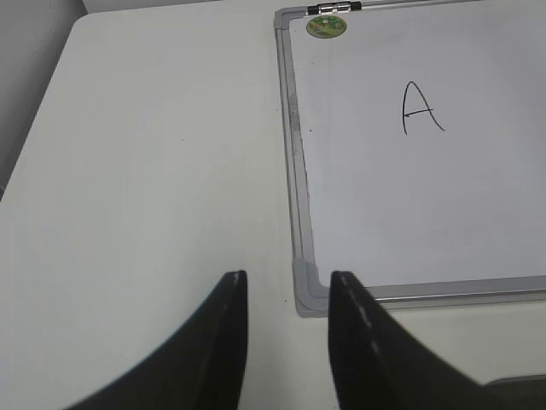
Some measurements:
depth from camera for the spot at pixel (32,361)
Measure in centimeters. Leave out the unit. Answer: 34.3
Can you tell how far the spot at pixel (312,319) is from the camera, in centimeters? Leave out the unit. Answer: 34.9
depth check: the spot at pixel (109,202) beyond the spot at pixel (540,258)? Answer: Yes.
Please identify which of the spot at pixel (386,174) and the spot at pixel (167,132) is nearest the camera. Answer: spot at pixel (386,174)
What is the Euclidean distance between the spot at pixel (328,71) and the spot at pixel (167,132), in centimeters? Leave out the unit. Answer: 21.6
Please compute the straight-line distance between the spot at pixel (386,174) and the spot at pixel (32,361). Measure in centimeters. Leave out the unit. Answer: 35.8
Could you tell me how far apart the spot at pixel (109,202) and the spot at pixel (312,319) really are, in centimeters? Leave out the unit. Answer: 24.2
